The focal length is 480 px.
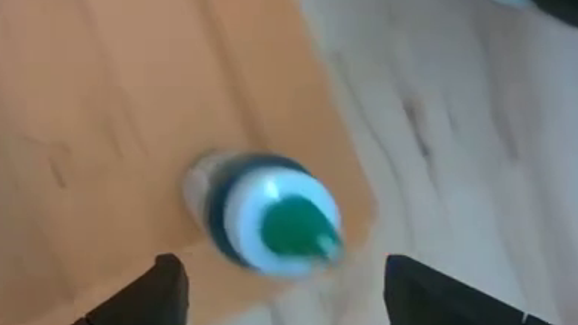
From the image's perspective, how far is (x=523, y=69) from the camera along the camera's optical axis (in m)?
0.262

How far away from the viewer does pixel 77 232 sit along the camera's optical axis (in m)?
0.194

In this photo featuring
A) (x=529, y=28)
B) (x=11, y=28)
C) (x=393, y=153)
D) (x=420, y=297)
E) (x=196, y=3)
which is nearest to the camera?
(x=420, y=297)

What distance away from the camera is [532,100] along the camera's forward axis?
10.40 inches

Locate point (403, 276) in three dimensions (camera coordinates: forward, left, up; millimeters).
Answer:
(96, -22, -22)

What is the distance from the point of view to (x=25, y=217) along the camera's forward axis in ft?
0.613

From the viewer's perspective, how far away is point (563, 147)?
272 mm

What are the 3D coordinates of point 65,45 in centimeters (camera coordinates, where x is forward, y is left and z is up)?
(19.0, 9.1, 4.8)

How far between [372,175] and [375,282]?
0.053 m

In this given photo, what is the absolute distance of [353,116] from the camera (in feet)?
0.761

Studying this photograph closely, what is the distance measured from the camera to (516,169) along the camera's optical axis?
263 mm

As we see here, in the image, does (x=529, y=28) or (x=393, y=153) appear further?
(x=529, y=28)

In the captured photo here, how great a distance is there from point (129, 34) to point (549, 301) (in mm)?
258

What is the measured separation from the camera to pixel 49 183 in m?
0.189

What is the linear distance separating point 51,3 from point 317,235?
15.0 cm

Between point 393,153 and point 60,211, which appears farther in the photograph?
point 393,153

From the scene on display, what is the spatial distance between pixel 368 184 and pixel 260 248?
0.419 ft

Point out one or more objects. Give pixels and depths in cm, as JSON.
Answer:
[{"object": "green cap", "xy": [276, 217], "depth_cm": 11.7}]
